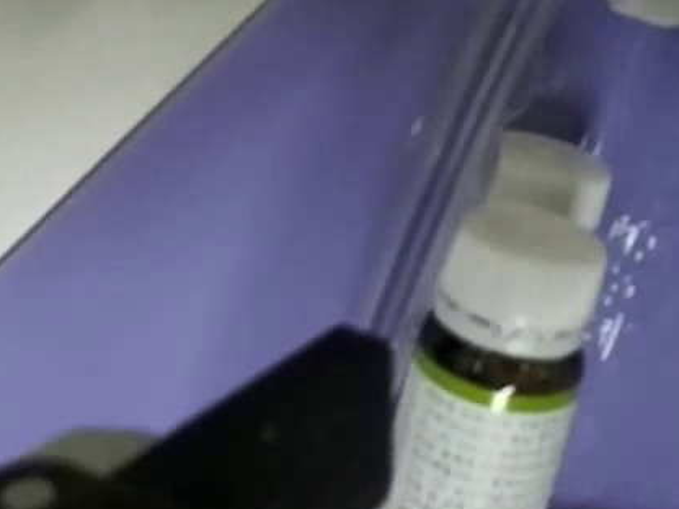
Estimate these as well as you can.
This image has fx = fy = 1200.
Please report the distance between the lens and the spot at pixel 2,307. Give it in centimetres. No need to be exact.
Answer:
Close to 21 centimetres.
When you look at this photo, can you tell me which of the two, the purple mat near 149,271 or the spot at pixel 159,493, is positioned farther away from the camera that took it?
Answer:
The purple mat near 149,271, I'd say.
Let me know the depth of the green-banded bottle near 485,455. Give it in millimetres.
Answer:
186 millimetres from the camera.
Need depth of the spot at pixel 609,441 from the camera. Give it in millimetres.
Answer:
It's roughly 220 millimetres from the lens.
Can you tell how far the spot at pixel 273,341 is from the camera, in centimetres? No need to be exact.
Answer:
21 centimetres.
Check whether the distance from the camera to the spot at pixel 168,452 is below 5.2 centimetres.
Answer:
Nope.
